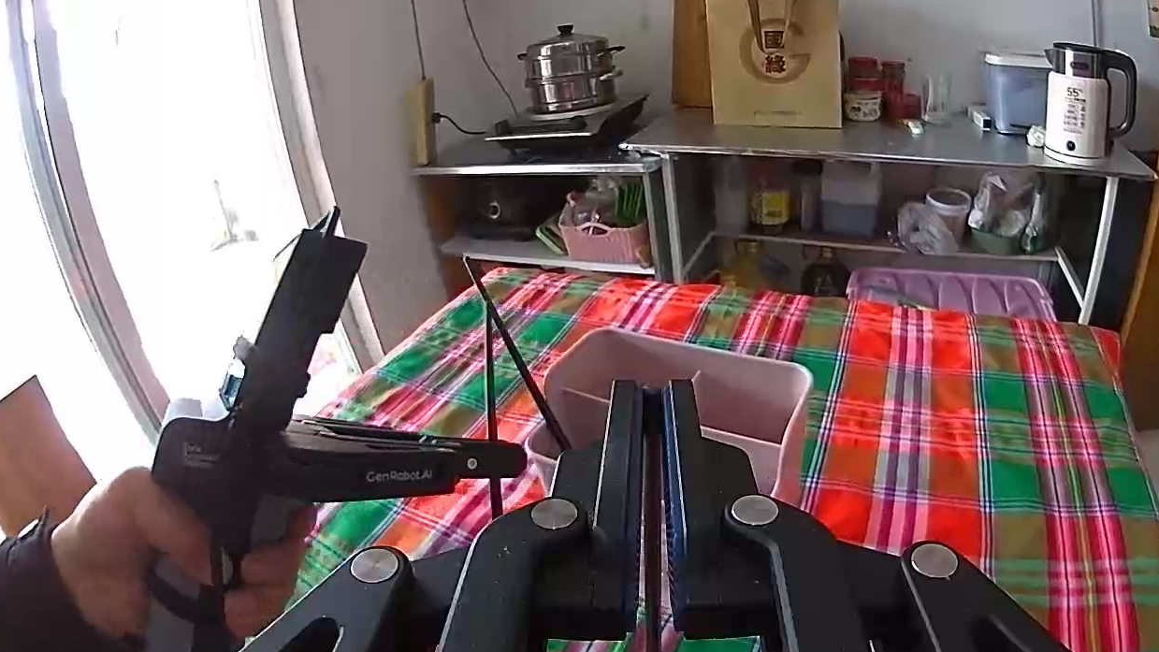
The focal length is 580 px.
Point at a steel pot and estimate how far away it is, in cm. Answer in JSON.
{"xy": [568, 71], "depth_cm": 142.6}
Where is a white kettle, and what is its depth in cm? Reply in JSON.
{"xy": [1078, 117], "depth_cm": 88.1}
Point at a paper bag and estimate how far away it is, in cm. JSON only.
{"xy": [771, 46], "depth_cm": 125.3}
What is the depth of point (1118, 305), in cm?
102.3
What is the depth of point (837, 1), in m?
1.160
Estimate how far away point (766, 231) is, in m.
1.580
